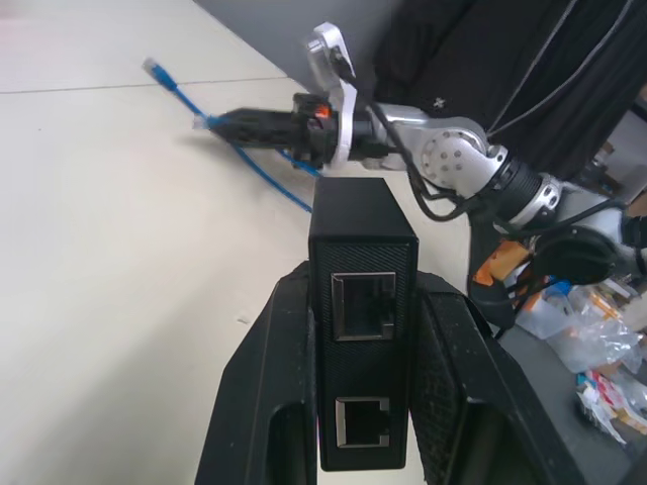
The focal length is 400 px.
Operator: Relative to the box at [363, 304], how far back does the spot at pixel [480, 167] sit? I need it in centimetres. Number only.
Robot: 27.3
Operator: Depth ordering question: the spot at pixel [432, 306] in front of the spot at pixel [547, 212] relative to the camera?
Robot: Yes.
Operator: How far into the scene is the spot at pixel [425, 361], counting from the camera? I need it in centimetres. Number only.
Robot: 7.2
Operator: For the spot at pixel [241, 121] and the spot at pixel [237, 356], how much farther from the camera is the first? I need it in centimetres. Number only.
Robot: 30.0
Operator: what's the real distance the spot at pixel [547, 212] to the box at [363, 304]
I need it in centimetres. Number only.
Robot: 33.7
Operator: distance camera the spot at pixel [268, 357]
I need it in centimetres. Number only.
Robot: 6.4
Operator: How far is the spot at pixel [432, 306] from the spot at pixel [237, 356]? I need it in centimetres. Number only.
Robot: 3.6
